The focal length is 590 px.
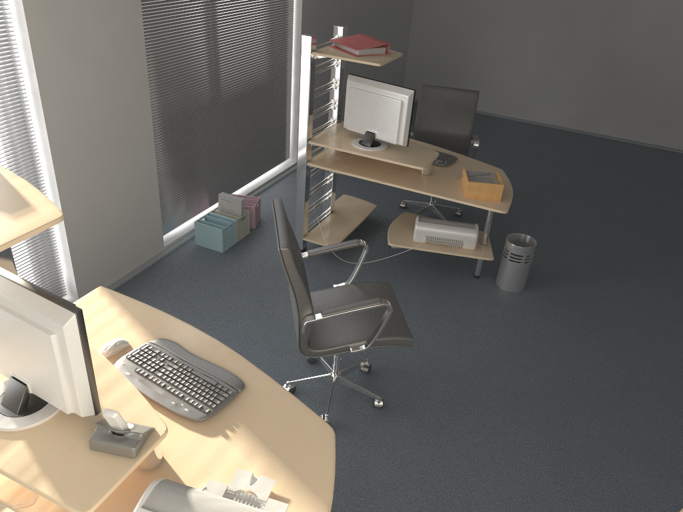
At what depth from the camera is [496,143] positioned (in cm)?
699

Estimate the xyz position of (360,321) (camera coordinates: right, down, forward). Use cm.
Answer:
(9, 32, 289)

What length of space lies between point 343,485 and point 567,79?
6340 mm

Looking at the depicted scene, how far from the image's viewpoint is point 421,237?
4106 millimetres

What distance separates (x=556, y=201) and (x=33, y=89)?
449 cm

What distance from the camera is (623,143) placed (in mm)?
7317

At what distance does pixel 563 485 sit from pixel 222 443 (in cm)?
173

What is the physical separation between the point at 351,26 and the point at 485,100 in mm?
2530

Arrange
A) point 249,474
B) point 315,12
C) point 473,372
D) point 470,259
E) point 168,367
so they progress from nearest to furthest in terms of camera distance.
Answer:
1. point 249,474
2. point 168,367
3. point 473,372
4. point 470,259
5. point 315,12

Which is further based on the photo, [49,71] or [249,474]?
[49,71]

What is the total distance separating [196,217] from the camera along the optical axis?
474 centimetres

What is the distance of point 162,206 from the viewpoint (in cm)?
427

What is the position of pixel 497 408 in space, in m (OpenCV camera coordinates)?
(0.84, 0.82, 3.20)

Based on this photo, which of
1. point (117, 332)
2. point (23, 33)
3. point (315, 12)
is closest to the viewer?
point (117, 332)

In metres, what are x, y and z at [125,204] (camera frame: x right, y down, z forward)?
(-1.39, -0.33, 3.81)

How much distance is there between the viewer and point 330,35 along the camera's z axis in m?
5.81

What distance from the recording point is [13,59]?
115 inches

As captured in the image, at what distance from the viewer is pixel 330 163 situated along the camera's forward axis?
4.12 m

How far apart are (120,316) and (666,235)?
4666 mm

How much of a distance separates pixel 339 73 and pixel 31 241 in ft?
7.53

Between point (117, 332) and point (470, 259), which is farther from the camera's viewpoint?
point (470, 259)

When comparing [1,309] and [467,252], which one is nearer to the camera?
[1,309]

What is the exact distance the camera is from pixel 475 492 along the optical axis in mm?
2720
